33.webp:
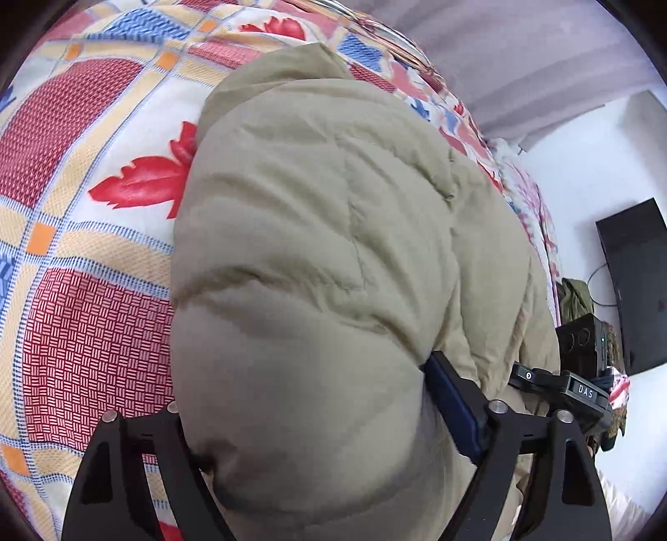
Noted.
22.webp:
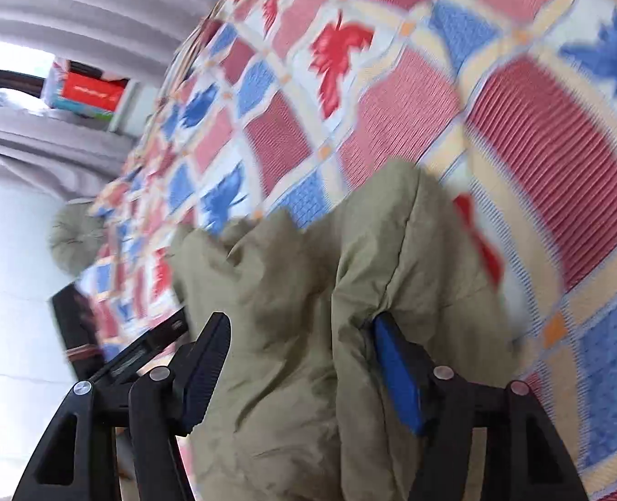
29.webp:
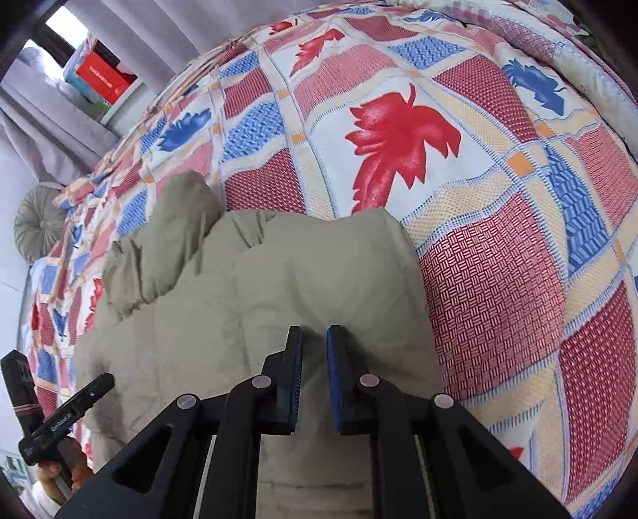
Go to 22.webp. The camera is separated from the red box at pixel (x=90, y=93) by 86.5 centimeters.
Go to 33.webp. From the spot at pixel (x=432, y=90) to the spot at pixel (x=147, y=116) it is 63.4 centimeters.
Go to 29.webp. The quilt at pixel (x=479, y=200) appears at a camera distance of 12.8 centimeters.
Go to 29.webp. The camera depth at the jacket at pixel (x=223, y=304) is 15.6 centimeters.
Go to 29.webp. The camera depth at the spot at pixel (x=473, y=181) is 13.3 centimeters.
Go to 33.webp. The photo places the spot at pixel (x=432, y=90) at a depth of 47.5 centimeters.
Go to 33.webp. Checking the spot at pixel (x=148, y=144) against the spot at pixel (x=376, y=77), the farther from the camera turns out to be the spot at pixel (x=376, y=77).
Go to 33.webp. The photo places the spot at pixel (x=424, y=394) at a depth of 9.3 centimeters.
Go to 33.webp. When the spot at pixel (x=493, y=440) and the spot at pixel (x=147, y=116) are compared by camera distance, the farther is the spot at pixel (x=147, y=116).
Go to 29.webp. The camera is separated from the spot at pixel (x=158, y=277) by 21.0 centimeters.
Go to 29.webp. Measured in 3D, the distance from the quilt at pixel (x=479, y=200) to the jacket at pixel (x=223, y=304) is 18.4 centimeters.
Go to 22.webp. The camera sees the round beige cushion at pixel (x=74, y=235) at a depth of 96.4 centimeters.
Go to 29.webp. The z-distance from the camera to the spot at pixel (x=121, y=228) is 37.3 centimeters.
